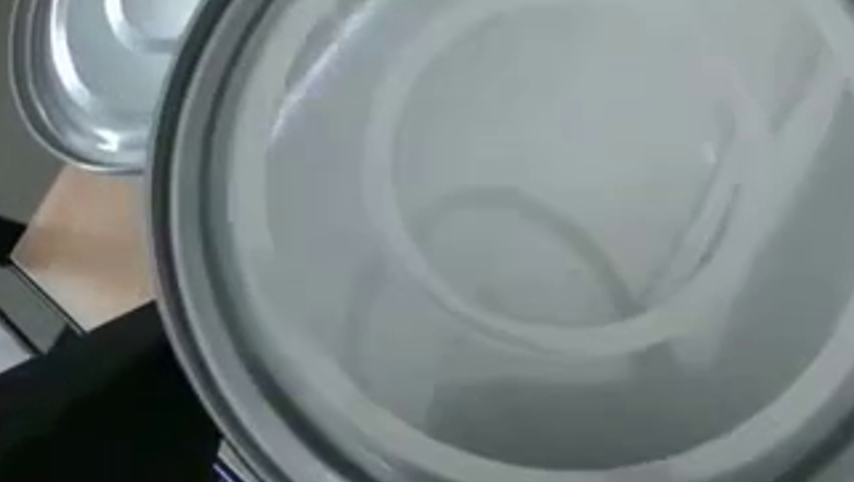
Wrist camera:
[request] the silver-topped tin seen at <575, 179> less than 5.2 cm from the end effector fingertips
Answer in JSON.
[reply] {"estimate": true}
